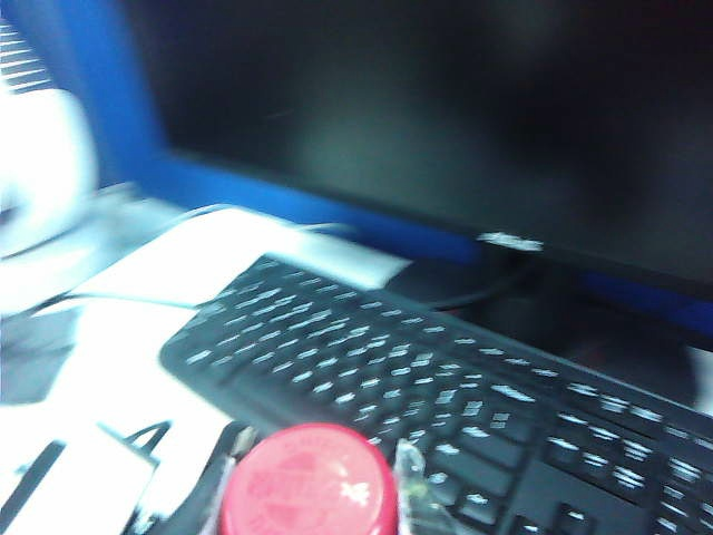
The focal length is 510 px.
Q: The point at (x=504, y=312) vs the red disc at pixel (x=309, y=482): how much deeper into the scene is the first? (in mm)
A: 300
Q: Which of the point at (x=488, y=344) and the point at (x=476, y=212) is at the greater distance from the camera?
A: point at (x=488, y=344)
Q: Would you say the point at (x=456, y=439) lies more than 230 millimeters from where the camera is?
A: yep
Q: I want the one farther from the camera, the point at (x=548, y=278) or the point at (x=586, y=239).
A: point at (x=548, y=278)
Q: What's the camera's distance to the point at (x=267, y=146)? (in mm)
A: 375
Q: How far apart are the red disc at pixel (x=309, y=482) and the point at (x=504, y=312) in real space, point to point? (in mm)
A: 323
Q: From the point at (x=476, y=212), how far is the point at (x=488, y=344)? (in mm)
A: 119
